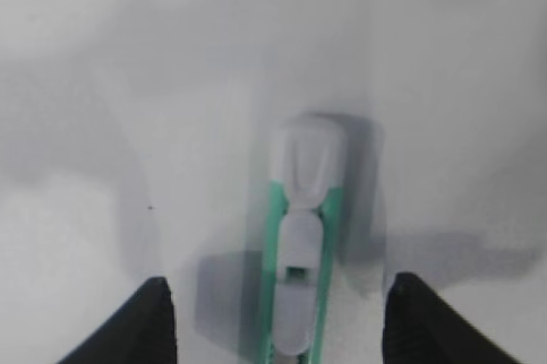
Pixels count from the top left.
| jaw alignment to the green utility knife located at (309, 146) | right by 0.007m; up by 0.034m |
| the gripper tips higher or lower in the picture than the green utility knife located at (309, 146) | lower |
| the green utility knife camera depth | 0.108m |
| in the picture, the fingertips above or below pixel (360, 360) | above |
